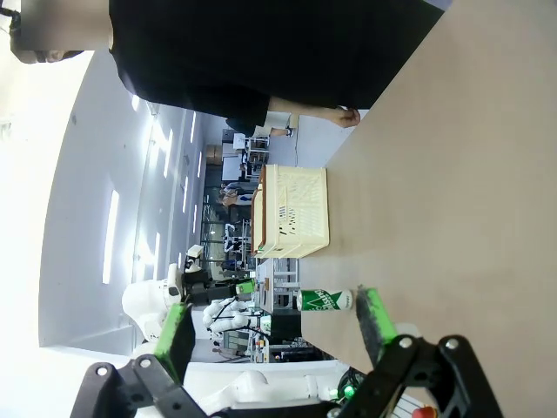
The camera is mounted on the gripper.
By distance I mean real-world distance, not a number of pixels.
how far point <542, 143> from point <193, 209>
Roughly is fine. Somewhere around 459 centimetres.
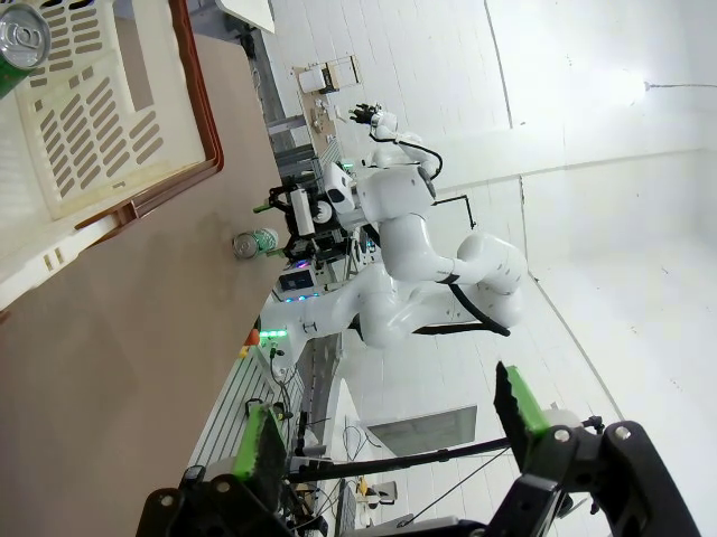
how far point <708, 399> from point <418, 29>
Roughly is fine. Somewhere around 382 centimetres.
